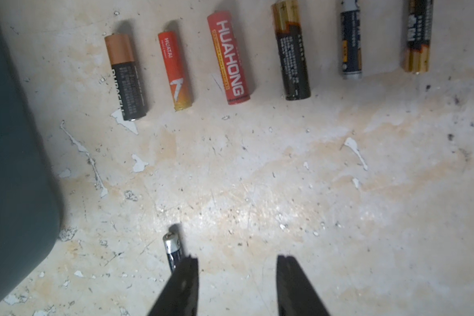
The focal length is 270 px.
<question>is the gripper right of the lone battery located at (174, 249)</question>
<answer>yes</answer>
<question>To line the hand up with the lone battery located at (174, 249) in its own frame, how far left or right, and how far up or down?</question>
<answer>3.9 cm to the left, then 6.6 cm down.</answer>
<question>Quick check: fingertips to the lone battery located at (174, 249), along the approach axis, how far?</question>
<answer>Approx. 6.4 cm.</answer>
